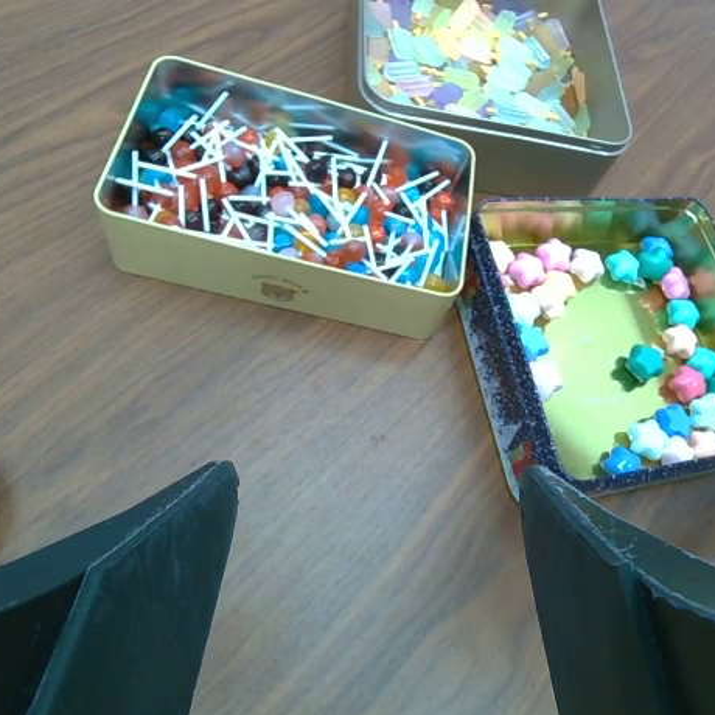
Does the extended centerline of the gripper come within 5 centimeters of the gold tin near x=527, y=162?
no
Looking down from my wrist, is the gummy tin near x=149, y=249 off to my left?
yes
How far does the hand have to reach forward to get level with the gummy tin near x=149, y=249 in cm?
17.6
